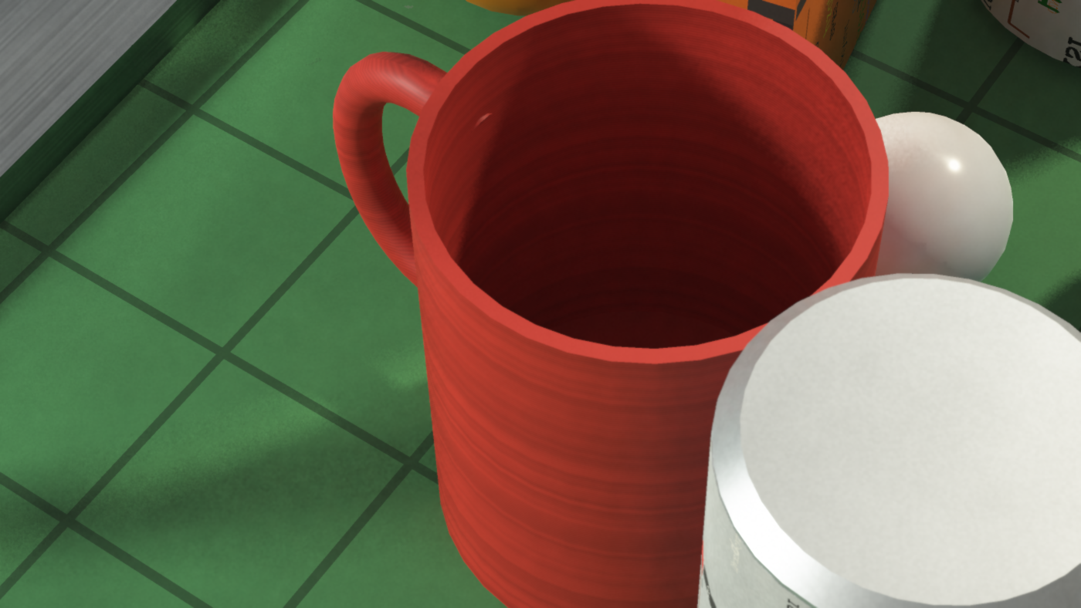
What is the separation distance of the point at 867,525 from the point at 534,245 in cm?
15.5

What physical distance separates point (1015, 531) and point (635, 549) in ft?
0.352

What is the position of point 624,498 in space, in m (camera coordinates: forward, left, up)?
(0.400, -0.015, -0.035)

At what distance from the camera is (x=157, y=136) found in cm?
52.9

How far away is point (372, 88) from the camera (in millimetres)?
428

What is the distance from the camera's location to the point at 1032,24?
0.528 m

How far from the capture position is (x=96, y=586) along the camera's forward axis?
1.500 feet

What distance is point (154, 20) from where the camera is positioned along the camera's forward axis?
534mm

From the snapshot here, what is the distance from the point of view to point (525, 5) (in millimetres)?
527

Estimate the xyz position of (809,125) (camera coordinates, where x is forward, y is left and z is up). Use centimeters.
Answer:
(41.7, -5.0, 3.4)

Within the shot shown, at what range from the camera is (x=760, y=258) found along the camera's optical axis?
1.510 feet

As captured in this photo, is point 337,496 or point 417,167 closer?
point 417,167

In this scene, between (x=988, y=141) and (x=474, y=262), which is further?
(x=988, y=141)

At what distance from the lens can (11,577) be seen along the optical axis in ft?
1.506

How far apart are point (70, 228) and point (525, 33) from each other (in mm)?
151

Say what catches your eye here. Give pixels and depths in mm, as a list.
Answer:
- mug [612, 241]: 470 mm

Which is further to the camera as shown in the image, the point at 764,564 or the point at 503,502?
the point at 503,502
